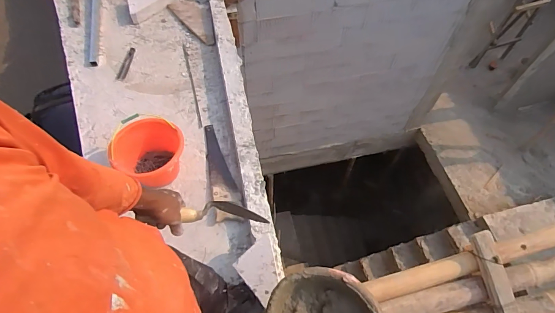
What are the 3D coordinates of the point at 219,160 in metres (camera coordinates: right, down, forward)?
(-0.263, 0.018, 1.564)

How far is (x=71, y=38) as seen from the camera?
1945 mm

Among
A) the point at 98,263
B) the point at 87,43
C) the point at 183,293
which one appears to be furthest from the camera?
the point at 87,43

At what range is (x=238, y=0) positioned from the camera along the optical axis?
2.27 meters

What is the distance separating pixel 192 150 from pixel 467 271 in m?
1.18

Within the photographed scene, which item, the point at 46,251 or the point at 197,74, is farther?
the point at 197,74

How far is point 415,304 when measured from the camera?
1036 mm

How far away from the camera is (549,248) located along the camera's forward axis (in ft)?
3.51

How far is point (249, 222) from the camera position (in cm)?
137.1

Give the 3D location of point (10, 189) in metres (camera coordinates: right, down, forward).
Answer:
(-0.170, 0.021, 0.219)

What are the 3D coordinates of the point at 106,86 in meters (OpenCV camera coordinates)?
(-0.885, -0.360, 1.780)

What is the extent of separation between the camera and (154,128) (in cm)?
143.5

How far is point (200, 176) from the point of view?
151.6cm

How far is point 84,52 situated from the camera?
6.228ft

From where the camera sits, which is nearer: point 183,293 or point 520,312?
point 183,293

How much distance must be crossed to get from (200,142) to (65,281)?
4.644 feet

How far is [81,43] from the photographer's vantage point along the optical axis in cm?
191.2

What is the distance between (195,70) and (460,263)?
4.901ft

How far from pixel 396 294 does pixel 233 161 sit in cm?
86.8

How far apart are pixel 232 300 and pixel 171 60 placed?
51.19 inches

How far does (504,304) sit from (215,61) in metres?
1.59

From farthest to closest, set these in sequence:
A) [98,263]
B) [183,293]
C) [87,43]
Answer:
[87,43] > [183,293] > [98,263]

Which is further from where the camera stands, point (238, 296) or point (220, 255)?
point (220, 255)
